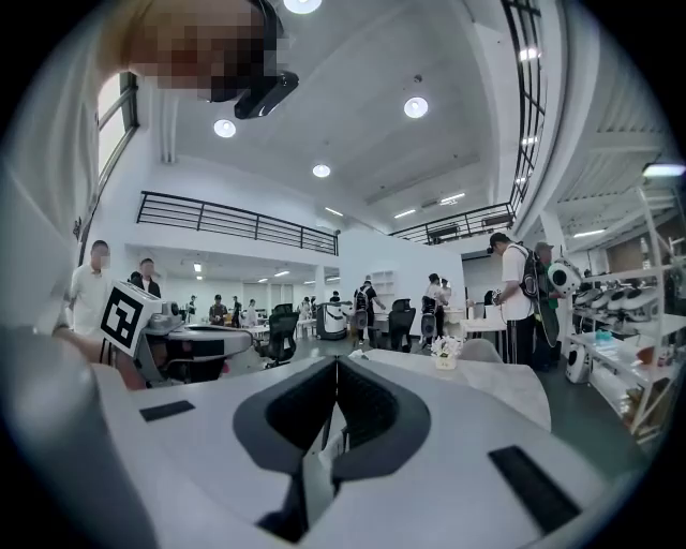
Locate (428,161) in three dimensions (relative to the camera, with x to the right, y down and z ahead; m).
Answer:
(3.292, -4.271, 4.782)

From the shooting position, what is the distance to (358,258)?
205.00 inches

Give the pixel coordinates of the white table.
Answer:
(505, 387)

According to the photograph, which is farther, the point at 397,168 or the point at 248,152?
the point at 397,168

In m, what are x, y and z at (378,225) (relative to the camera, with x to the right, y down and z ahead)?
(2.183, -2.808, 8.499)

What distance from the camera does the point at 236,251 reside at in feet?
11.868

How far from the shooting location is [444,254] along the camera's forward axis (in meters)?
3.569

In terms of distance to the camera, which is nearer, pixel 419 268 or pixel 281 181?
pixel 419 268

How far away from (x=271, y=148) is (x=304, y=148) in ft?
3.529

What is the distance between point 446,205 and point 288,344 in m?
9.264

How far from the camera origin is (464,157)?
419.6 cm

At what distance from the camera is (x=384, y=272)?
451.8 cm

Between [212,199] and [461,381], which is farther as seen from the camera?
[212,199]

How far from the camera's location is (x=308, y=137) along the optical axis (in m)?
3.949

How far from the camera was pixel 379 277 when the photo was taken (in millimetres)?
4602

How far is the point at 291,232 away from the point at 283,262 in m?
1.128

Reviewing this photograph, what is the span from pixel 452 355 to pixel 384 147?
6.013 metres

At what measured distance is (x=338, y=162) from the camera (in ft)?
16.530

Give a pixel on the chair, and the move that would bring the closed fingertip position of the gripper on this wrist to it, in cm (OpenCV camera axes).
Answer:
(478, 350), offset (117.4, 56.0, 92.9)
